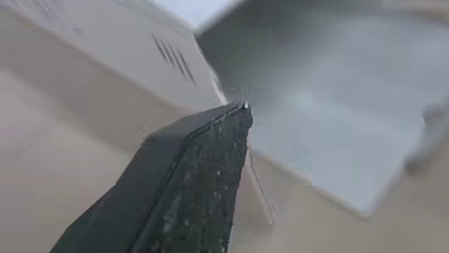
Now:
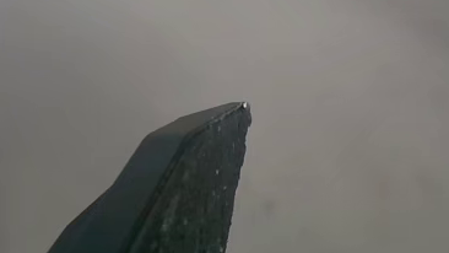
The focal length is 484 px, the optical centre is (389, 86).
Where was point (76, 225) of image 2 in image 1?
on the gripper
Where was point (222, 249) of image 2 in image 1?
on the gripper
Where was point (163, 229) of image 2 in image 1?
on the gripper
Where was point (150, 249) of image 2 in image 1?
on the gripper
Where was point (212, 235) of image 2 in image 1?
on the gripper
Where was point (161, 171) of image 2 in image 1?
on the gripper
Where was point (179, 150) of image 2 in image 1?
on the gripper
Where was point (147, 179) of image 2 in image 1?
on the gripper
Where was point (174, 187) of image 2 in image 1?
on the gripper
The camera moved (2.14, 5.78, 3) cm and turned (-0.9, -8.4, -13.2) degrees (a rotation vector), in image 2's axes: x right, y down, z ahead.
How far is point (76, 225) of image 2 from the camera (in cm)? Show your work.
Same point in image 1: it moves with the camera, so can't triangulate
Depth by eye: about 5.9 cm
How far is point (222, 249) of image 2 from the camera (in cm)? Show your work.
Same point in image 1: it moves with the camera, so can't triangulate
Depth by eye: about 8.2 cm
